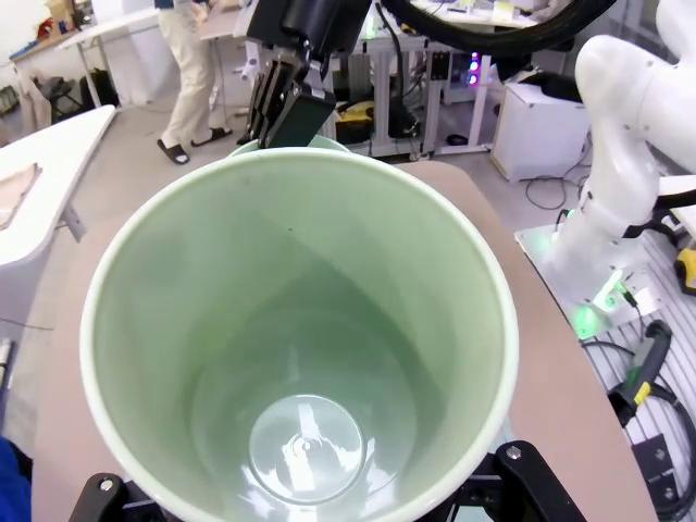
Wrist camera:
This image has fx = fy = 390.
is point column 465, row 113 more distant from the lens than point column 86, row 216 Yes
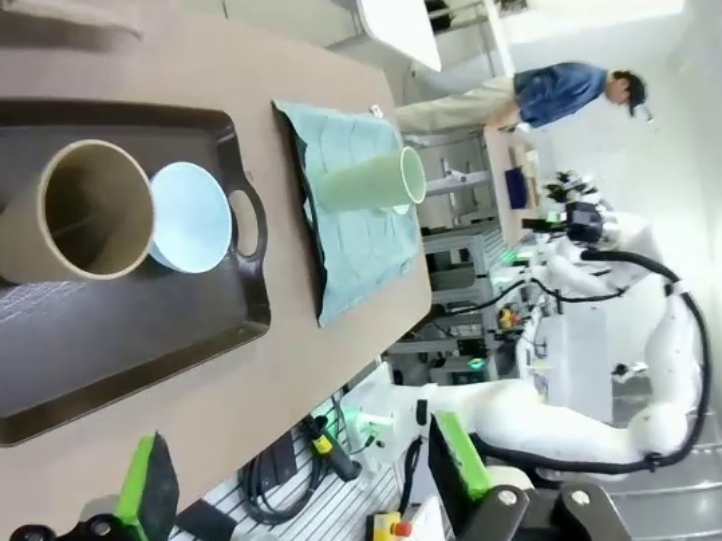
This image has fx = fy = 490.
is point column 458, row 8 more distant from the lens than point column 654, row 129 No
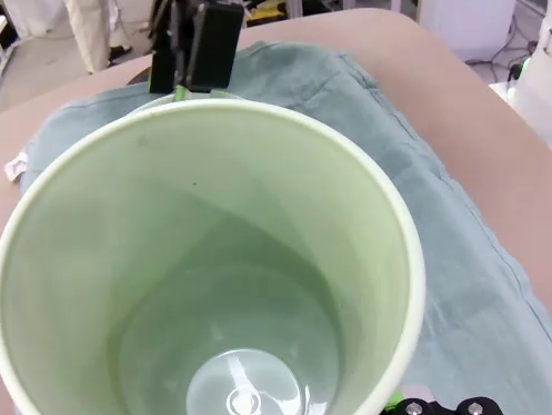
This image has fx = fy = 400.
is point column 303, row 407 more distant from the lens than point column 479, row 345 No
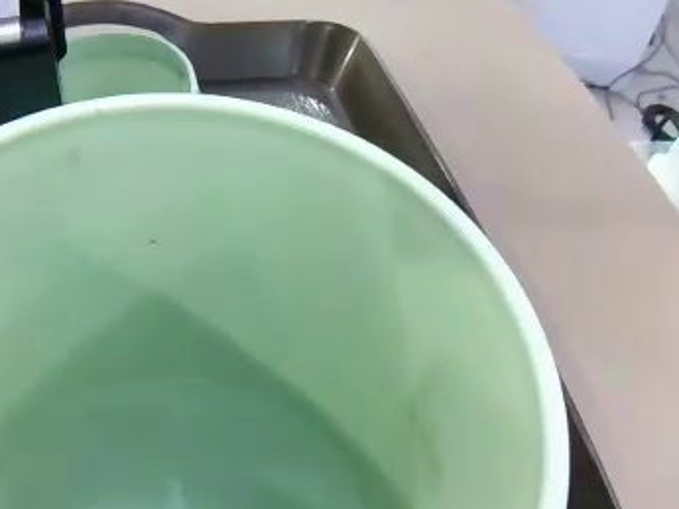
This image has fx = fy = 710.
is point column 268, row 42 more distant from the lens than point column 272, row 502 Yes
